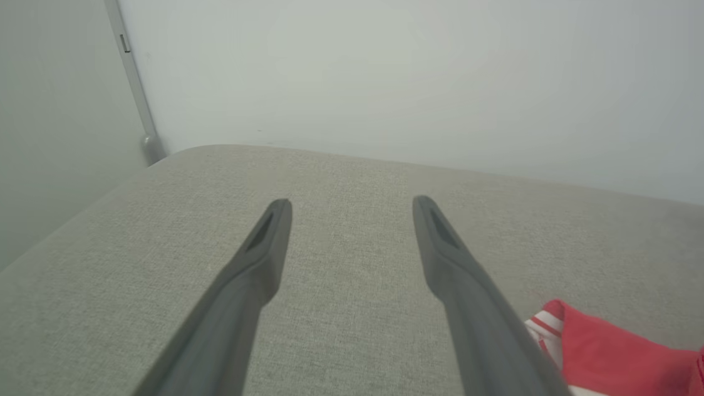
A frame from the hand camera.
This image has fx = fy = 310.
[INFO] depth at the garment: 7.5 inches
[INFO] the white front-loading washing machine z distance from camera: not in the image
